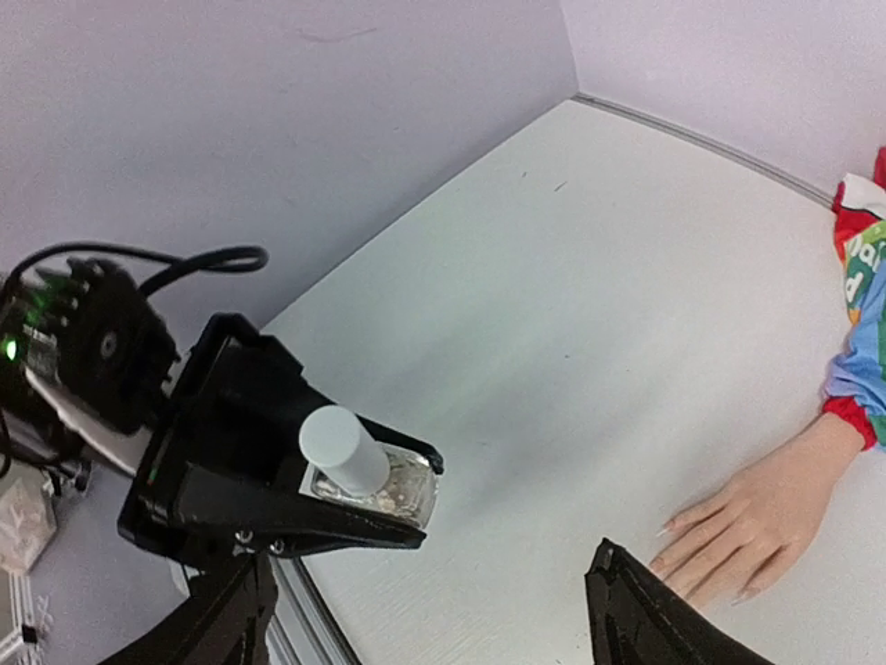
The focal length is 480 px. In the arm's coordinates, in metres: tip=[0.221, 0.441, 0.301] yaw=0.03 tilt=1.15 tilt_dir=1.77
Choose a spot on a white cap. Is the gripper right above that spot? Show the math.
White cap: at (344, 450)
Going straight down, the gripper lands at: (568, 620)
Offset right in the image ≈ -0.028 m
Offset up in the image ≈ 0.034 m
Image right, in the arm's axes = (cos(yaw), sin(yaw)) = (cos(0.03), sin(0.03)) = (1.000, 0.030)
Image up, in the arm's axes = (-sin(yaw), cos(yaw)) = (-0.030, 1.000)
Move = offset right * image right + offset up * image up = -0.028 * (1.000, 0.030) + 0.034 * (-0.030, 1.000) = (-0.029, 0.033) m
Goal = tip + move = (0.221, 0.441) + (-0.029, 0.033) = (0.192, 0.474) m
Length of the move = sqrt((-0.029)^2 + 0.033^2) = 0.044 m
Lined up (within 0.02 m)? 0.044 >= 0.02, so no
